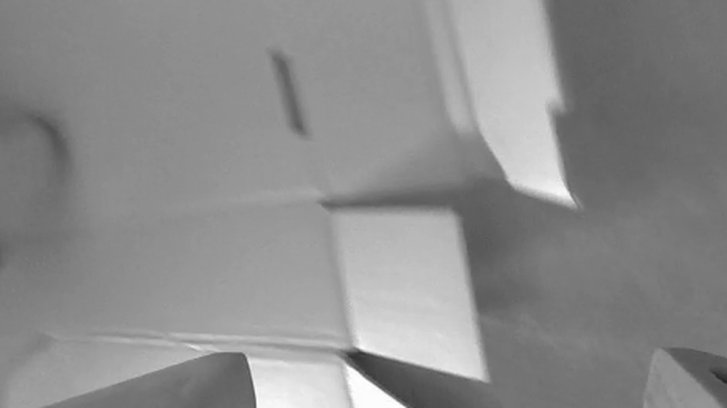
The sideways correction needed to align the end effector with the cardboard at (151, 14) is 80 mm to the left.
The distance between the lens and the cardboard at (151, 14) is 165 mm.
